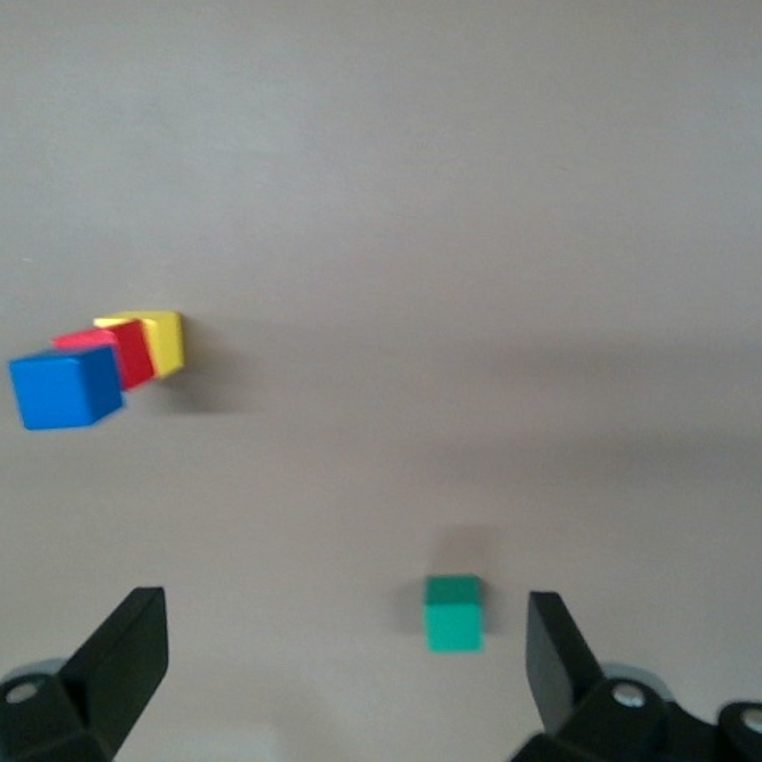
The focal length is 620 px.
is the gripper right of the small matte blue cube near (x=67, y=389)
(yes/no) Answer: yes
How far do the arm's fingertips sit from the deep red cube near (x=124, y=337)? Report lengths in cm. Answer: 37.2 cm in a straight line.
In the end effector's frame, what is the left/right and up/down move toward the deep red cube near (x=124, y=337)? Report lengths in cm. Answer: It's 19.2 cm left and 5.9 cm up.
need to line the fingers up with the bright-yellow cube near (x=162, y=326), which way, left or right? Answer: For the bright-yellow cube near (x=162, y=326), it's left.
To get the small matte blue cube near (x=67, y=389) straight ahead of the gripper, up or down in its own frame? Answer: Go up.
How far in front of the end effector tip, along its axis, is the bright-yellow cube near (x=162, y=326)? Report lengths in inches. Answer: 14.3 in or so.
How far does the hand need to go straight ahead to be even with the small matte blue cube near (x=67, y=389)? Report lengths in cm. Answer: 25.1 cm forward.
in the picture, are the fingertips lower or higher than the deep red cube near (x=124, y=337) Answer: The fingertips are lower in the picture.
